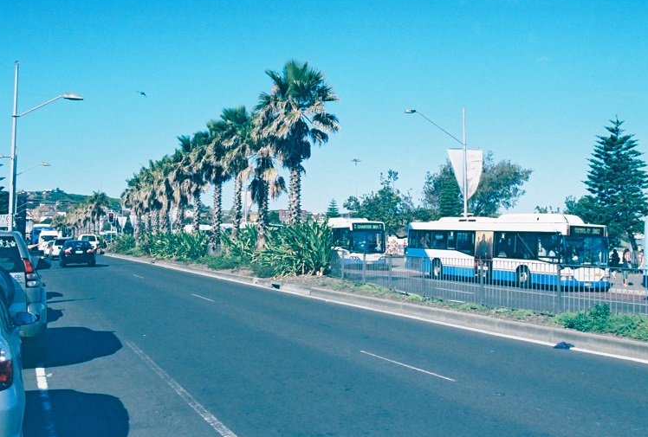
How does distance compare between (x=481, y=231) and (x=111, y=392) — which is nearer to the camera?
(x=111, y=392)

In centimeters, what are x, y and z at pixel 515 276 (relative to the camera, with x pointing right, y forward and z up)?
(507, 1888, -153)

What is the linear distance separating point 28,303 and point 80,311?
21.9 feet

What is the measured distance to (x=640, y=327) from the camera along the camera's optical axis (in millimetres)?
12326

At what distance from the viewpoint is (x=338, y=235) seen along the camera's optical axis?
4064cm

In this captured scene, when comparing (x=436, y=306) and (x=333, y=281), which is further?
(x=333, y=281)

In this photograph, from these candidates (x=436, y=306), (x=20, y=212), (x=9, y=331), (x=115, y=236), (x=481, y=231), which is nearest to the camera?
(x=9, y=331)

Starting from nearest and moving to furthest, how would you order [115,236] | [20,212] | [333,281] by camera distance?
[333,281] → [20,212] → [115,236]

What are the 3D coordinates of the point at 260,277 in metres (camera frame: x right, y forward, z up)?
(-2.59, 29.25, -2.39)

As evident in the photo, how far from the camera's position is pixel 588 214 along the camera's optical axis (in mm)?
54058

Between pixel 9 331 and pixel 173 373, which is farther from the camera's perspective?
pixel 173 373

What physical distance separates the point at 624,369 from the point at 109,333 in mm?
9265

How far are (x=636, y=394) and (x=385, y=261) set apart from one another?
12.9 meters

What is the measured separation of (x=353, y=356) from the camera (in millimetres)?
11546

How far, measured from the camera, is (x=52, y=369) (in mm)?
10430

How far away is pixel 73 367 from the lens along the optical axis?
416 inches

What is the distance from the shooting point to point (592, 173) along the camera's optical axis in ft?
178

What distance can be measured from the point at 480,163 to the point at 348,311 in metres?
11.1

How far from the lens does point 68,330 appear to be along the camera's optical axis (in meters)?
14.4

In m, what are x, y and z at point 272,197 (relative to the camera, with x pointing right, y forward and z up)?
(-2.45, 34.00, 0.99)

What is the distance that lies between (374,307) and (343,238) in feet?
70.6

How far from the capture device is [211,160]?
42.0m

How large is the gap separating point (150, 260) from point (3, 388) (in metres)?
45.7
